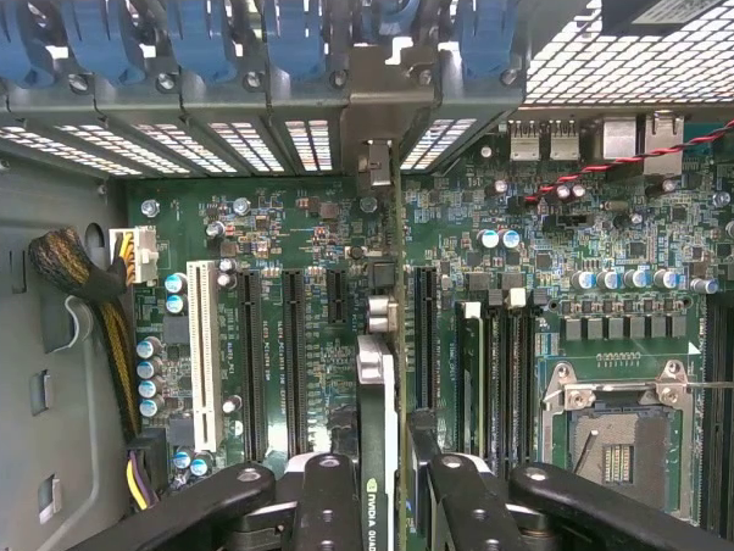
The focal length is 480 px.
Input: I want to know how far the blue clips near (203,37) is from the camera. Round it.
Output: 4 in
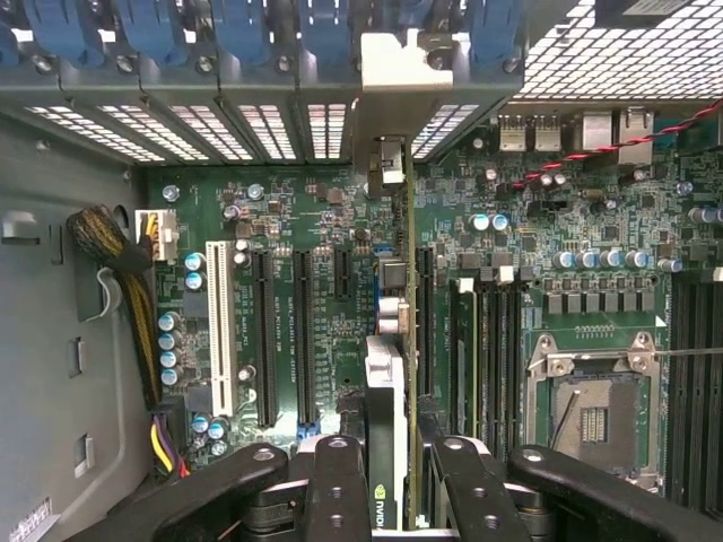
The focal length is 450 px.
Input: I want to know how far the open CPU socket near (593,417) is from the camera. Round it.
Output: 10 in
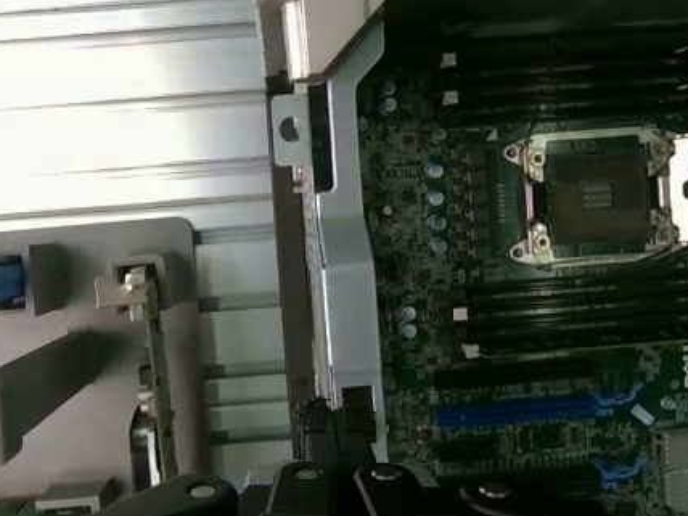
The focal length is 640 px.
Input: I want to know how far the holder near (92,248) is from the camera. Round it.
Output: 14 in
